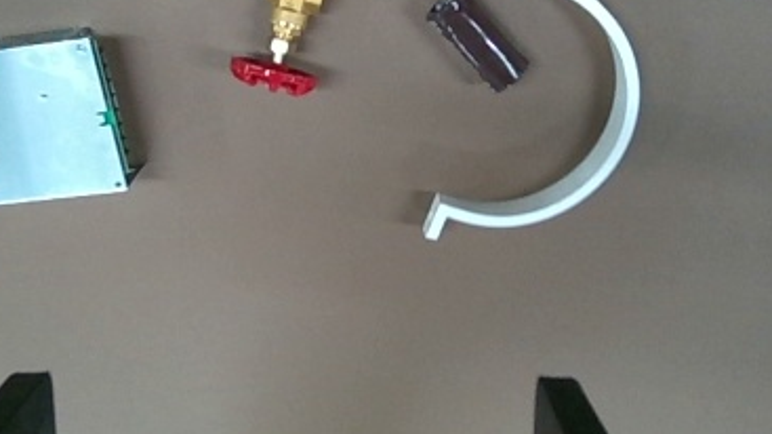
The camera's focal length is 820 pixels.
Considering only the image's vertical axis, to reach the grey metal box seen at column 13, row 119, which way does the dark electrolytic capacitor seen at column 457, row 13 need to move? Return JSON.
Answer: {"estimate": "down"}
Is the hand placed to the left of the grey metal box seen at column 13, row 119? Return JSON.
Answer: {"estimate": false}
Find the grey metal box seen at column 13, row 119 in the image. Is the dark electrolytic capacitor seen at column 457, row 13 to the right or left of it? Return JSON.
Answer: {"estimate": "right"}
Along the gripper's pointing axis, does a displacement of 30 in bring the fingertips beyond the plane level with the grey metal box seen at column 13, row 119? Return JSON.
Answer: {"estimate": true}
